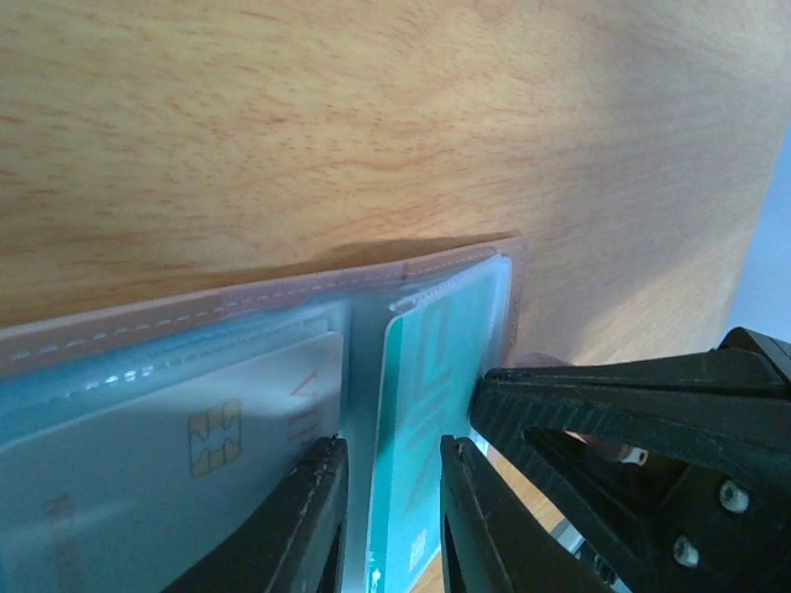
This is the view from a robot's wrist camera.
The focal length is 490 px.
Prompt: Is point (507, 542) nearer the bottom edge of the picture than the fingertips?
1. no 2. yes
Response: 2

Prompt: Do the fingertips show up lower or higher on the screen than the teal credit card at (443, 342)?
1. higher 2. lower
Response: 2

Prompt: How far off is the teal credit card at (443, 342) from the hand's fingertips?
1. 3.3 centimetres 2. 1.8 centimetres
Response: 1

